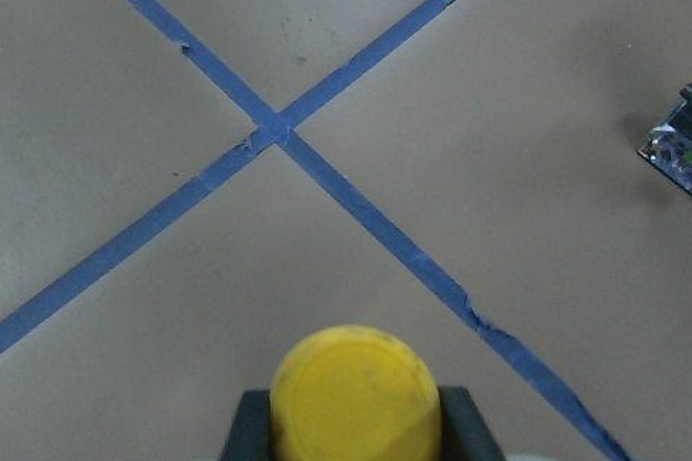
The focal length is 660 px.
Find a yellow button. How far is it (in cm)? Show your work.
Position in the image: (355, 399)
Edges: (272, 421), (439, 421)
Size in pixels = 439 - 272 = 167 px
Real size ≈ 3.5 cm
Depth = focal length × real size / size in pixels = 660 × 3.5 / 167 = 13.8 cm
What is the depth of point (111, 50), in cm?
29.6
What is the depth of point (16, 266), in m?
0.25
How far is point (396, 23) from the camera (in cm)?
31.1
